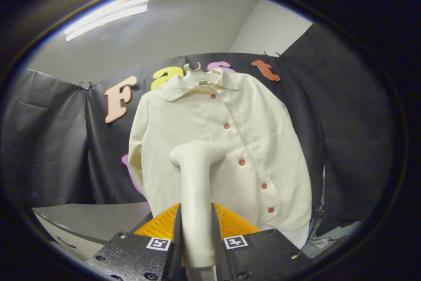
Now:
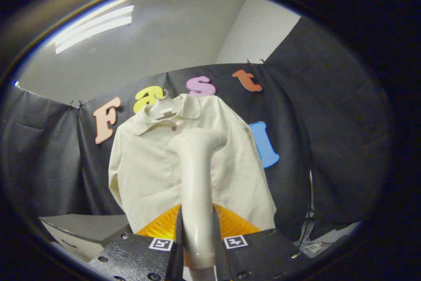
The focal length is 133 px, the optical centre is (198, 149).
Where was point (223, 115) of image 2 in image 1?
[260, 91]
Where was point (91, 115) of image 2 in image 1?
[102, 95]
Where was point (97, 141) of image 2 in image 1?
[107, 120]
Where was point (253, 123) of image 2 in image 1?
hidden
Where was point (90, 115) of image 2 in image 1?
[100, 95]
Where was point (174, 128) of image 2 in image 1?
[213, 96]
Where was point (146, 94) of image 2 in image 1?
[165, 74]
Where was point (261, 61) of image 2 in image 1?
[277, 54]
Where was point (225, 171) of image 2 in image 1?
[270, 144]
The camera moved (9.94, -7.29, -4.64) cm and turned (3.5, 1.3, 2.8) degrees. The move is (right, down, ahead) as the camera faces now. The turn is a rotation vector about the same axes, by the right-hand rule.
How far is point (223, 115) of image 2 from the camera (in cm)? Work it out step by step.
Same point in image 1: (260, 91)
Lens distortion: too large to triangulate
Depth ≈ 42.2 cm
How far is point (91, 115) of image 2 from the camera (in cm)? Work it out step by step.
Same point in image 1: (102, 95)
Lens distortion: too large to triangulate
Depth ≈ 76.0 cm
